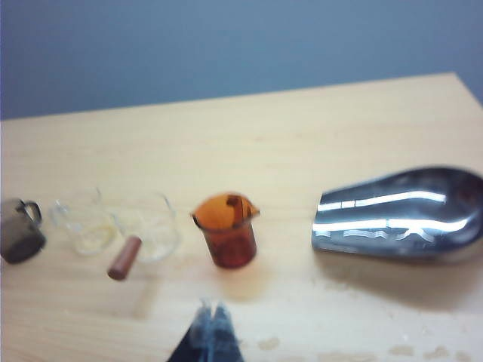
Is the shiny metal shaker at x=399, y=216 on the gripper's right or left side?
Right!

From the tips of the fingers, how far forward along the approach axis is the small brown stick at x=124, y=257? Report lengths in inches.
Approx. 7.2 inches.

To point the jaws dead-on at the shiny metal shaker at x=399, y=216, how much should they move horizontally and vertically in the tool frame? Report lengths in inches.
Go 6.4 inches to the right and 5.3 inches down.

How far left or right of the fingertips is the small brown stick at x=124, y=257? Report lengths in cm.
That's 11.3 centimetres to the left.

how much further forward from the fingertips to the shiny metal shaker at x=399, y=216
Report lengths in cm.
Around 22.2 centimetres forward.

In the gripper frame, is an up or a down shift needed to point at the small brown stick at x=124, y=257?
To aim directly at the small brown stick at x=124, y=257, the end effector must shift, in its own frame, down.

